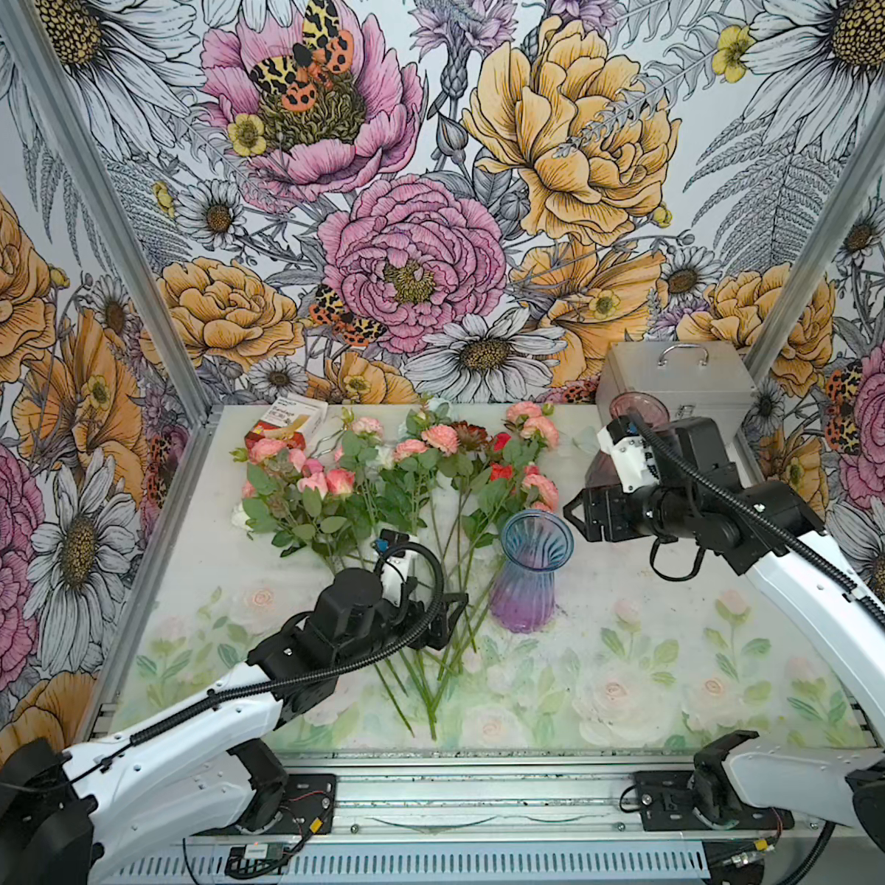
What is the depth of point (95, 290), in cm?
91.0
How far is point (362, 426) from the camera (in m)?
1.117
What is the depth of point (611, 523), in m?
0.646
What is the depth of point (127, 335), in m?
1.001
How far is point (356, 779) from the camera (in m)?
0.788
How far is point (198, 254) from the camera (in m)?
0.998
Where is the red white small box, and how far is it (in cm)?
(293, 418), 116.5 cm
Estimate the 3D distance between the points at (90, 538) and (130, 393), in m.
0.270
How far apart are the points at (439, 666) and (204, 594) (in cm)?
42.5
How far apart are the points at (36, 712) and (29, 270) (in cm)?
60.8
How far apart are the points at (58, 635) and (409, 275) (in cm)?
80.7
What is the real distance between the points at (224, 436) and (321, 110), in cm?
65.9
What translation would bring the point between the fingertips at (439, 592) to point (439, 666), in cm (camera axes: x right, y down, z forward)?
-0.1, 13.3, 7.5
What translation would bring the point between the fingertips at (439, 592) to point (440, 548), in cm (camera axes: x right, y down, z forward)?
-0.1, -3.2, 19.6
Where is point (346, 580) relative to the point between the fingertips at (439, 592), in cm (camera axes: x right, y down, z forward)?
-10.2, -5.6, -17.8
